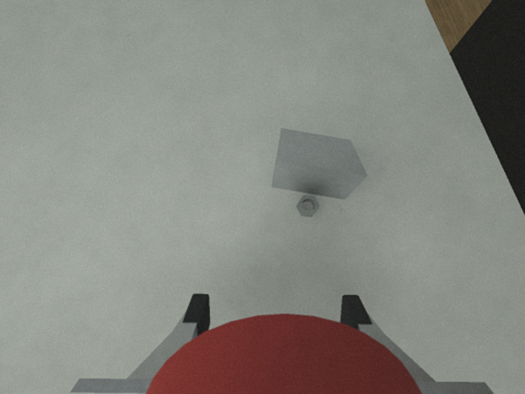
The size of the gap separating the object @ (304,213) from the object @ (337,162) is 0.4 centimeters.
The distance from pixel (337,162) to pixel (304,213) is 5.1 centimeters.
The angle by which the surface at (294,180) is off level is 90°.
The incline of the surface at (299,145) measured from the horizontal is 44°.
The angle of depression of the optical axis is 72°.
